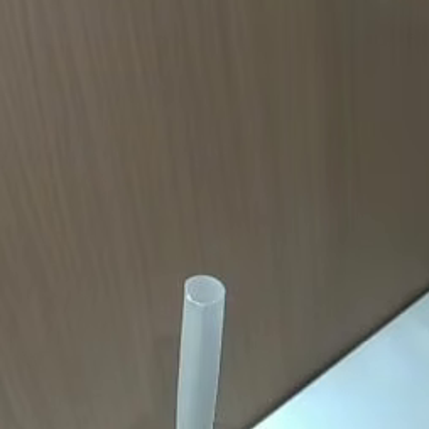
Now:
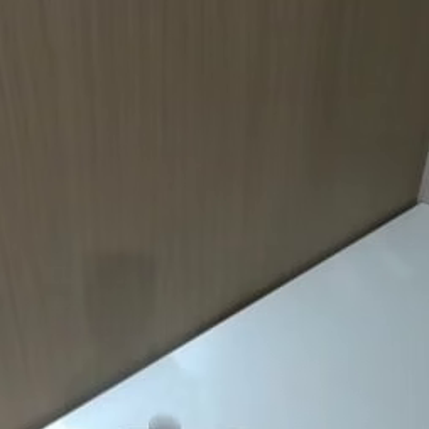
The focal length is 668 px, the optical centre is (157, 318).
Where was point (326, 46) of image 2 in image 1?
[333, 166]
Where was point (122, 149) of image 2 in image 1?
[169, 281]
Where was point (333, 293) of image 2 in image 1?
[373, 372]
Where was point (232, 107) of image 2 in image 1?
[257, 231]
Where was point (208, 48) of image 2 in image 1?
[231, 190]
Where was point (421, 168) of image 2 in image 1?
out of view
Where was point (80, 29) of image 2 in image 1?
[126, 198]
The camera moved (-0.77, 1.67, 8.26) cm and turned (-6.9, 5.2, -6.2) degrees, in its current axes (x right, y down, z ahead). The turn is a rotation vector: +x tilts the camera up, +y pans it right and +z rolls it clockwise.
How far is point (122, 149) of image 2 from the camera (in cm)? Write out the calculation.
Match in image 1: (169, 281)
Lens distortion: small
With the camera's turn undone = (169, 281) rotated by (6.9, -5.2, 6.2) degrees = (116, 198)
Parallax in y = 198 − 149 = 49 px
Pixels from centre = 198 − 318 = -120 px
Depth = (focal length × move down − pixels from centre × move ahead) ÷ parallax = (668 × 1.67 − (-120) × 8.26) ÷ 49 = (1115.56 − (-991.2)) ÷ 49 = 2106.76 ÷ 49 = 43.0 cm
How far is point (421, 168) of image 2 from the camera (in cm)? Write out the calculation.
Match in image 1: out of view, so can't triangulate
Estimated depth ≈ 73.1 cm
